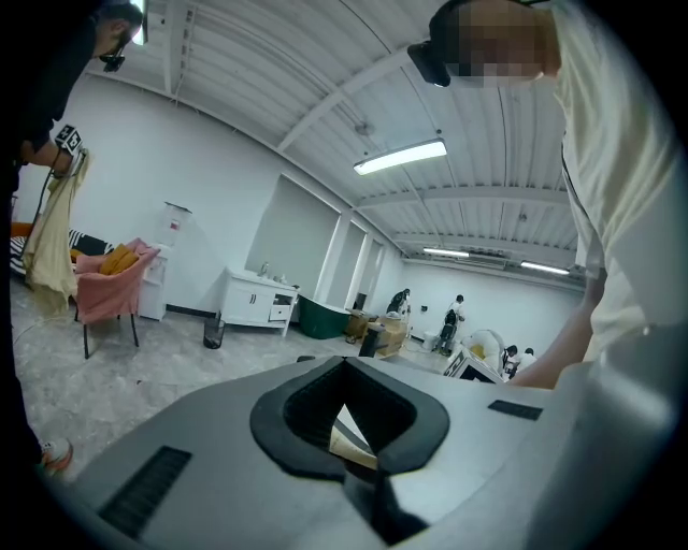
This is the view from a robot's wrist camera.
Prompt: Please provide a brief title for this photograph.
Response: People Working in a White-Walled Room

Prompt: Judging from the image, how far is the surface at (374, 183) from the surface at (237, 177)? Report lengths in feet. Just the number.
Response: 7.7

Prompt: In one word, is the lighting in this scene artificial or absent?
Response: Artificial

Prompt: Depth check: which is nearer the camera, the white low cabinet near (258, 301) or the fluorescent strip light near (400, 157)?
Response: fluorescent strip light

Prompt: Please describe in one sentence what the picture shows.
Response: A wide-angle view past a grey and black gripper shows several people in a white-walled room with furniture, including a pink armchair and a white cabinet, under a ceiling with exposed beams.

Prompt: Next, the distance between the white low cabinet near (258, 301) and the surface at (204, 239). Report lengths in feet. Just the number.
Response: 4.0

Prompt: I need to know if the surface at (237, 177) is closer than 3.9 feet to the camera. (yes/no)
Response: no

